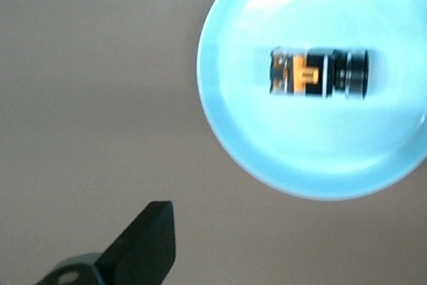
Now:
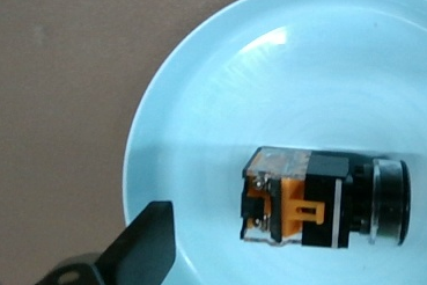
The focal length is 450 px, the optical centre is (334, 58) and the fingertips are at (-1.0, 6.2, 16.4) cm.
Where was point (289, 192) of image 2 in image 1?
[298, 64]
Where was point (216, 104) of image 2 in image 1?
[253, 20]
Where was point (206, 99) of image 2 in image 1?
[246, 17]
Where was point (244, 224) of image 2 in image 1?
[271, 84]
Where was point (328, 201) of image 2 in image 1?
[320, 68]
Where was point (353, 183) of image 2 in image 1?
[335, 59]
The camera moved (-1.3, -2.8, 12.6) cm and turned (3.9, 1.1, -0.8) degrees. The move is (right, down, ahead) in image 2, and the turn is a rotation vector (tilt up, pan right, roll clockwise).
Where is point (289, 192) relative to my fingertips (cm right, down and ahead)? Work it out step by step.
In image 1: (298, 64)
Lens distortion: small
With the camera's turn undone = (298, 64) rotated by (-3.9, -1.1, 0.8) degrees = (289, 94)
Disparity in y = 94 - 192 = -98 px
Pixels from centre = 94 - 58 = 36 px
Depth = (focal length * move down - pixels from centre * move ahead) / disparity = (450 * (-2.8) - 36 * 12.6) / (-98) = (-1260 - 453.6) / (-98) = -1713.6 / (-98) = 17.5 cm
Right of the camera = (x - centre x) * depth / focal length = (289 - 334) * 17.5 / 450 = -1.8 cm
Down from the camera = (y - centre y) * depth / focal length = (192 - 58) * 17.5 / 450 = 5.2 cm
From the fingertips = (right, down, depth) - fingertips = (-1.8, 5.2, 17.5) - (-1.0, 6.2, 16.4) = (-0.8, -1.0, 1.1) cm
Between the fingers? maybe
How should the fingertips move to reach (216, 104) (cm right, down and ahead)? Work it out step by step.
In image 1: (253, 20)
Lens distortion: small
With the camera's turn undone = (253, 20) rotated by (-3.9, -1.1, 0.8) degrees = (245, 49)
Disparity in y = 49 - 104 = -55 px
Pixels from centre = 49 - 58 = -9 px
Depth = (focal length * move down - pixels from centre * move ahead) / disparity = (450 * (-2.8) - (-9) * 12.6) / (-55) = (-1260 - (-113.4)) / (-55) = -1146.6 / (-55) = 20.8 cm
Right of the camera = (x - centre x) * depth / focal length = (216 - 334) * 20.8 / 450 = -5.5 cm
Down from the camera = (y - centre y) * depth / focal length = (104 - 58) * 20.8 / 450 = 2.1 cm
From the fingertips = (right, down, depth) - fingertips = (-5.5, 2.1, 20.8) - (-1.0, 6.2, 16.4) = (-4.5, -4.1, 4.4) cm
Between the fingers? no
